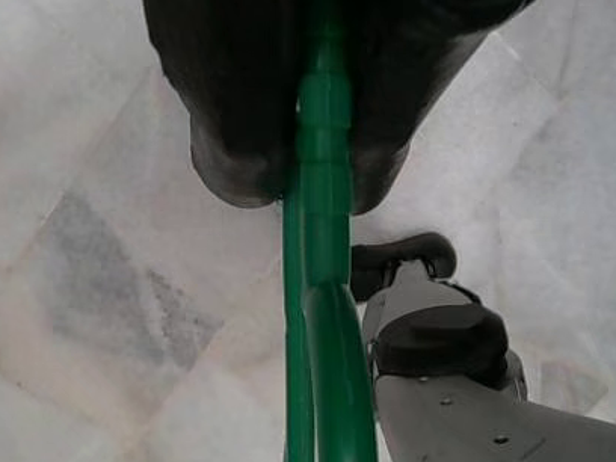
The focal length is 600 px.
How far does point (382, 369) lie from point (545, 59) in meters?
0.488

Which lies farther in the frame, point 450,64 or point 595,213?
point 595,213

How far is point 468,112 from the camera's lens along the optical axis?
0.703 m

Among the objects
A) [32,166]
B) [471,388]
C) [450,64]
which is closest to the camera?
[450,64]

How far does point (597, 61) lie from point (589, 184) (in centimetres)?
14.0

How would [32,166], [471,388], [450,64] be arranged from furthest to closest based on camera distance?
[32,166] → [471,388] → [450,64]

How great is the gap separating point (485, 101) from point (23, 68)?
20.64 inches

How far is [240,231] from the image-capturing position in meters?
0.711

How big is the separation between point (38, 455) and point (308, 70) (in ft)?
2.729

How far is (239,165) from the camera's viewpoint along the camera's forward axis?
77 millimetres

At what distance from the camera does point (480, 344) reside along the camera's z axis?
0.334 metres

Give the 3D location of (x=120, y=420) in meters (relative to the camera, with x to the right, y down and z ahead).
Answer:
(-0.243, 0.246, 0.749)

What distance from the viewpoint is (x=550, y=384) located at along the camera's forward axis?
792 millimetres

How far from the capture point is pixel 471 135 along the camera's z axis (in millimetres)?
709

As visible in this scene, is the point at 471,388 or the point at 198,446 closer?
the point at 471,388

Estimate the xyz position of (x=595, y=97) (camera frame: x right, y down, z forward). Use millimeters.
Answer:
(325, -152, 719)

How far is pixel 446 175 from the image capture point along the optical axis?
716 millimetres

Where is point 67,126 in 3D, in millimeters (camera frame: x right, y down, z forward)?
(-278, -121, 669)

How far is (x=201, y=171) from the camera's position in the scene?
0.291 feet

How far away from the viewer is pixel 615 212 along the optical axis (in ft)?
2.464

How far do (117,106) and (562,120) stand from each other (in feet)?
1.672

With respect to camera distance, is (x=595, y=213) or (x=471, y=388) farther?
(x=595, y=213)

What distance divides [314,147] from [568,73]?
0.724 m
